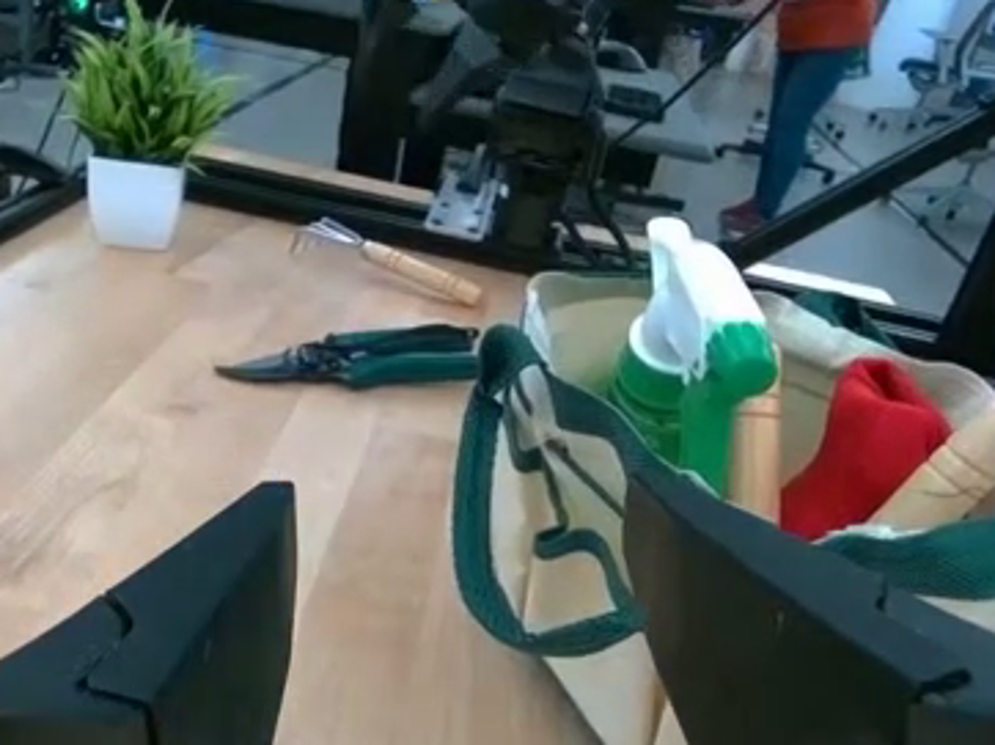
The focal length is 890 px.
- Seen in this image, does the gripper lie right or left of the red glove at (864, 441)?
- Left.
- Horizontally in the frame, is the hand to the right or left of the green-white bottle at (699, 358)?
- Left.
- Taking the green-white bottle at (699, 358) as the fixed target, in which direction, right or left, must the wooden handle at (985, 441) travel within the frame?
- Left.
- Is 9 centimetres forward too far, in the sense that the gripper's fingertips would go past the red glove at (864, 441)?
- No.
